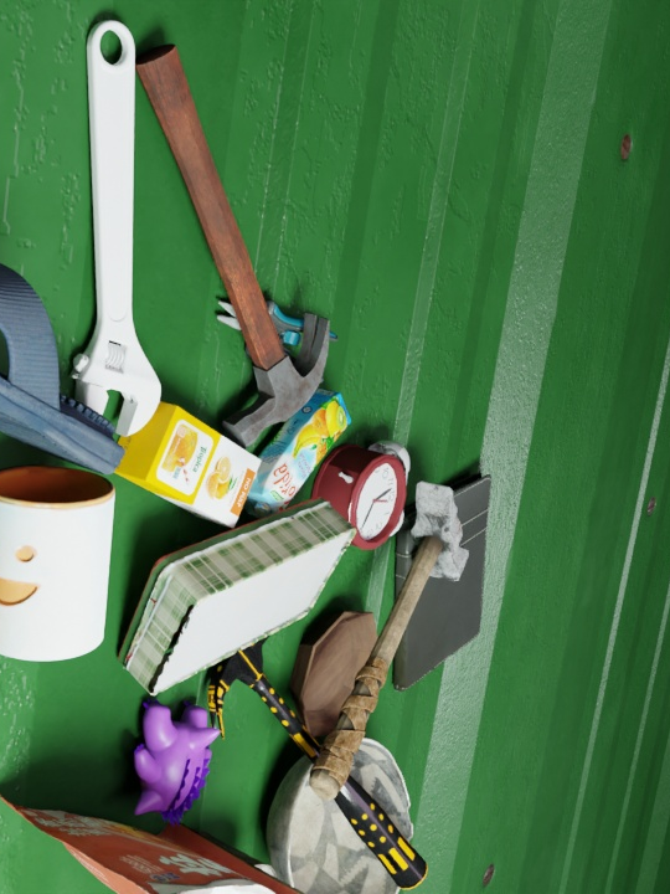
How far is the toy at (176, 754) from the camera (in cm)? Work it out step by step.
Edges: (166, 706), (167, 822)
Physical span ~ 9.3 cm
Span in pixels = sqrt((167 - 166)**2 + (822 - 706)**2) = 116 px
Focal length ~ 1140 px
Depth = focal length * physical span / span in pixels = 1140 * 9.3 / 116 = 91.4 cm
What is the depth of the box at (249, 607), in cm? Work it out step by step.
Edges: (119, 654), (355, 531)
Physical span ~ 21.3 cm
Span in pixels = sqrt((355 - 119)**2 + (654 - 531)**2) = 266 px
Depth = focal length * physical span / span in pixels = 1140 * 21.3 / 266 = 91.3 cm
